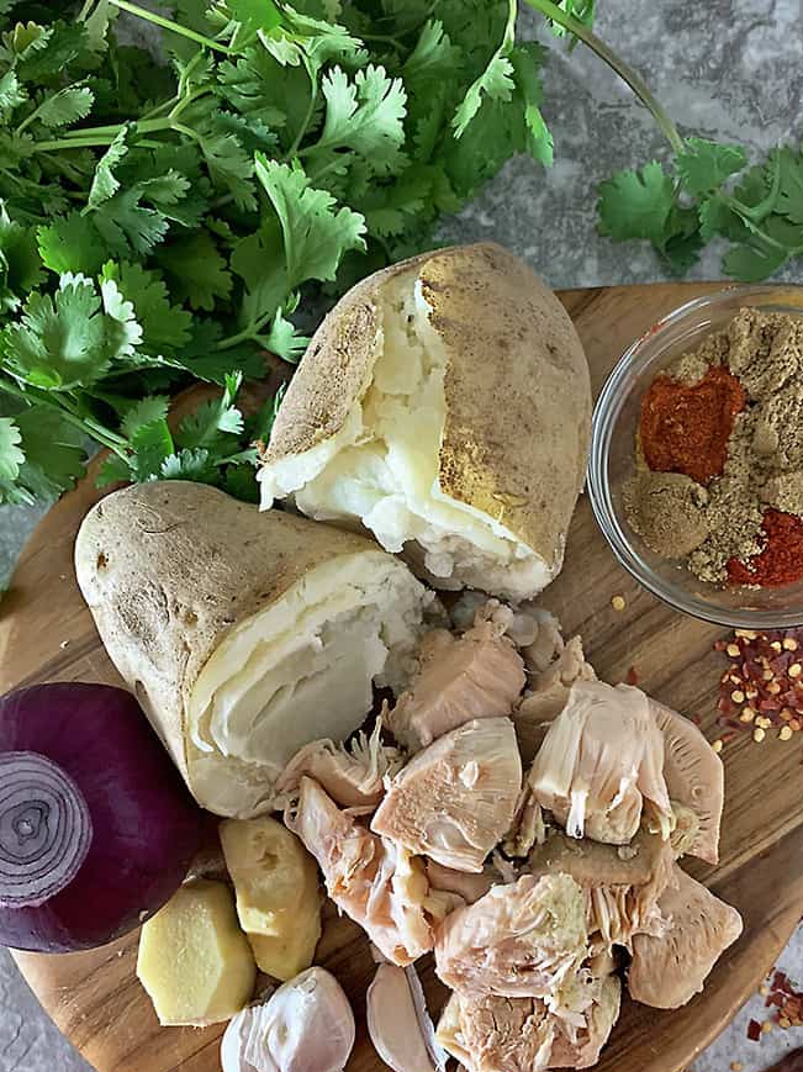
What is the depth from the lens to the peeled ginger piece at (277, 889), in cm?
29.3
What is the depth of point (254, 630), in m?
0.27
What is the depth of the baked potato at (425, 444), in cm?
25.9
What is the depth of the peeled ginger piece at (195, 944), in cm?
29.7
